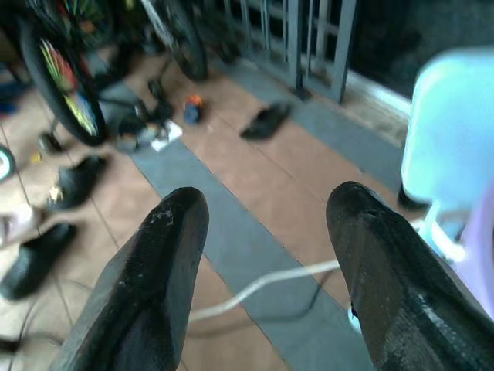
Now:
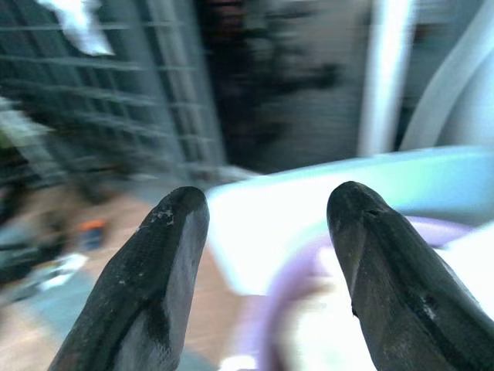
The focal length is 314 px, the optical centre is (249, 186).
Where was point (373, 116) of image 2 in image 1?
out of view
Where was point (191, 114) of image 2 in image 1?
out of view
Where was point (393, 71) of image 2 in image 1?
out of view
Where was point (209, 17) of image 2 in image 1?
out of view
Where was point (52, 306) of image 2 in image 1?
[151, 166]
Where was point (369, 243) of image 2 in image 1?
on the gripper
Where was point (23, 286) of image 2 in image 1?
[128, 143]
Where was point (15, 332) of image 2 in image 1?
[121, 180]
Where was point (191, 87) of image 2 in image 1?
out of view
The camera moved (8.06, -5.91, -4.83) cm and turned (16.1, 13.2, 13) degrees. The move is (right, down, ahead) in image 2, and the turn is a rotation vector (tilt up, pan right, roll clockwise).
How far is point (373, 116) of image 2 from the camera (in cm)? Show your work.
Match in image 1: out of view, so can't triangulate
Estimated depth ≈ 87.0 cm
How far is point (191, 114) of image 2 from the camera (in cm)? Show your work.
Match in image 1: out of view, so can't triangulate
Estimated depth ≈ 113.7 cm
